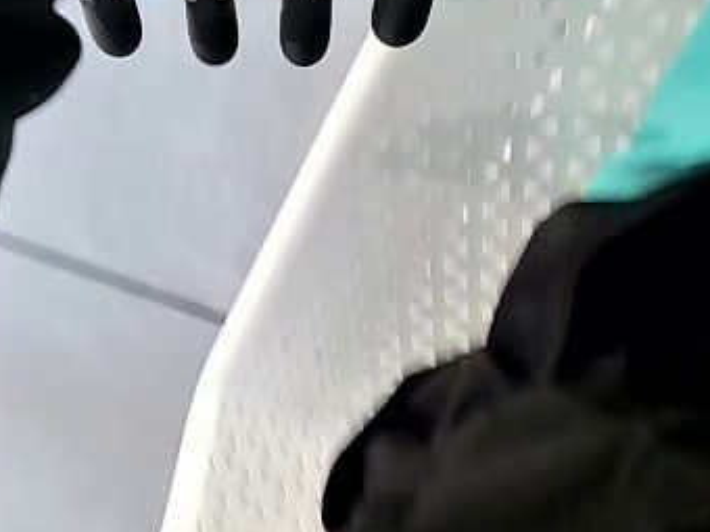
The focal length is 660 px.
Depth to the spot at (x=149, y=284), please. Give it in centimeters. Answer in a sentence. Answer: The depth at the spot at (x=149, y=284) is 49.6 centimeters.
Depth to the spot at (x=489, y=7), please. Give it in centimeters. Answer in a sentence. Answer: The depth at the spot at (x=489, y=7) is 22.5 centimeters.
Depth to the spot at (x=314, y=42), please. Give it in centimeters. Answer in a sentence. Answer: The depth at the spot at (x=314, y=42) is 16.3 centimeters.
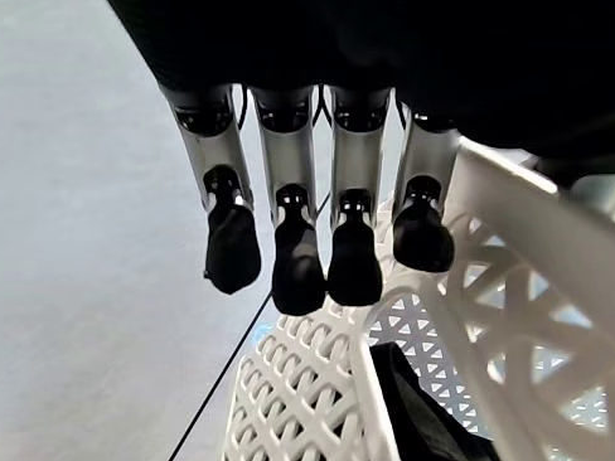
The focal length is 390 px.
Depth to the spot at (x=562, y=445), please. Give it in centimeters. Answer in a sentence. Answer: The depth at the spot at (x=562, y=445) is 7.0 centimeters.
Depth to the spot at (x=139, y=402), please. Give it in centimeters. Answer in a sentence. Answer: The depth at the spot at (x=139, y=402) is 48.6 centimeters.
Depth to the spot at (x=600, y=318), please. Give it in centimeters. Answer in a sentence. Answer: The depth at the spot at (x=600, y=318) is 8.7 centimeters.
